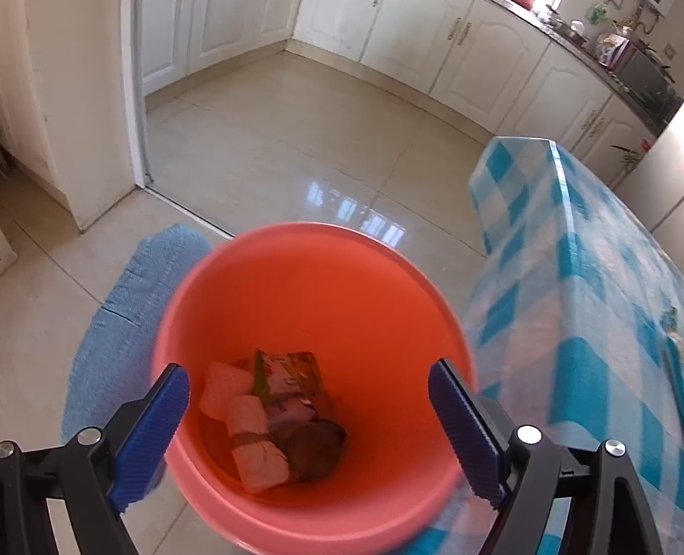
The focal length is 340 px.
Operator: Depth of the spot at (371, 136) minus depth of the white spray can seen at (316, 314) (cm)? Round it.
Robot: Not in frame.
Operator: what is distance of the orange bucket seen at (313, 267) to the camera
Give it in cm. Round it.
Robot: 26
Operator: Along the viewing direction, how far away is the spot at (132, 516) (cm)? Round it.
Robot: 41
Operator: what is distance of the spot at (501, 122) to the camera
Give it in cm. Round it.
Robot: 149
